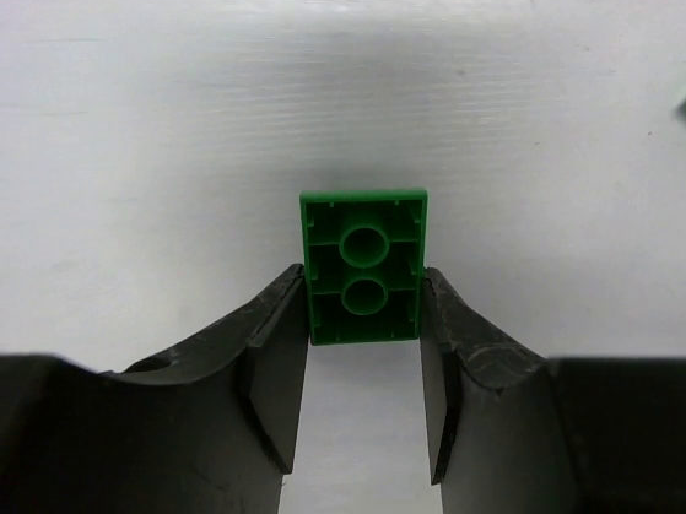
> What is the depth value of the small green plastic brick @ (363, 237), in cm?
13.8 cm.
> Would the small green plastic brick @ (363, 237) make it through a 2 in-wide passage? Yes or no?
yes
